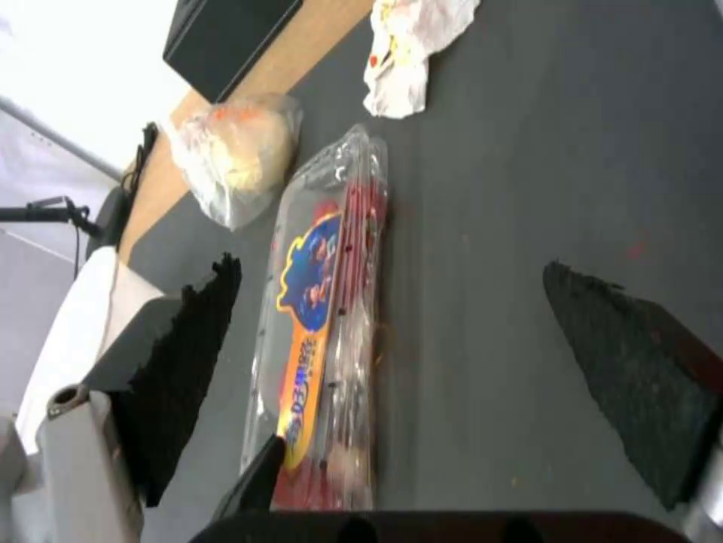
From where the picture was taken, the spot at (571, 188) is about 0.20 meters away.
From the lens, the spot at (453, 275) is about 0.23 meters away.
Measured in 3D, the distance from the spot at (437, 492) to the spot at (28, 56) is 0.98 meters.
From the lens, the spot at (74, 241) is about 1.05 meters away.
The distance from the camera to the spot at (106, 143) is 0.88 meters.
Checking the spot at (28, 56) against the spot at (281, 86), the farther from the camera turns out to be the spot at (28, 56).
Between the spot at (453, 275) and the spot at (106, 143), the distance is 0.98 meters.
